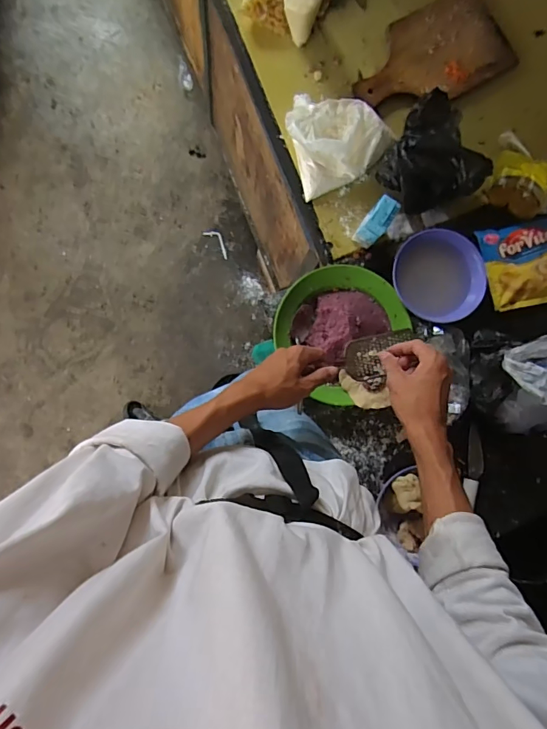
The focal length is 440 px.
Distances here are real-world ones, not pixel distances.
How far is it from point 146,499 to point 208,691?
0.18 metres

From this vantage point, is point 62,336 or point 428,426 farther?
point 62,336

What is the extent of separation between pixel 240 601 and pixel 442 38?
0.93 m

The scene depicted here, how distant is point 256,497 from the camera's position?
41.7 centimetres

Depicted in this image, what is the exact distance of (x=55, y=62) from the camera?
4.758ft

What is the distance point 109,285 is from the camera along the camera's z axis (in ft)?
4.63

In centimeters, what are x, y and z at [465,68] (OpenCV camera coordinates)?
(33.5, -51.8, 77.6)

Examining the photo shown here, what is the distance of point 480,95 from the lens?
2.602ft

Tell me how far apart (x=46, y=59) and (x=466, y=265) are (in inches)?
60.06

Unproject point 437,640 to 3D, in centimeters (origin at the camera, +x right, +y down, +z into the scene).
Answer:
(11.1, 18.7, 30.1)

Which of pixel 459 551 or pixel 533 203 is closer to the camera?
pixel 459 551

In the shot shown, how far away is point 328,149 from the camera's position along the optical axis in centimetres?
69.1

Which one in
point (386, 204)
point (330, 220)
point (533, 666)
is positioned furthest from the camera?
point (330, 220)

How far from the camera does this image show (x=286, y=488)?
0.42 m

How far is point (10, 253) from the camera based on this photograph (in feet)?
4.56

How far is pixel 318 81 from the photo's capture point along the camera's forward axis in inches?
30.38

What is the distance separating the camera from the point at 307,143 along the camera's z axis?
0.69 m

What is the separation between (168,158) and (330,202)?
93.3 cm

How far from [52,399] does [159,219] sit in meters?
0.67

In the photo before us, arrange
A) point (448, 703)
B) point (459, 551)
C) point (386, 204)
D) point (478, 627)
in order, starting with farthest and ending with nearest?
point (386, 204) > point (459, 551) > point (478, 627) > point (448, 703)

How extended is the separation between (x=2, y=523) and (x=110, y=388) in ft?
3.79

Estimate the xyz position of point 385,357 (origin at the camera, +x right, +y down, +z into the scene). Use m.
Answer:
(0.151, -0.009, 0.600)

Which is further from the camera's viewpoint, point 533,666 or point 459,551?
point 459,551
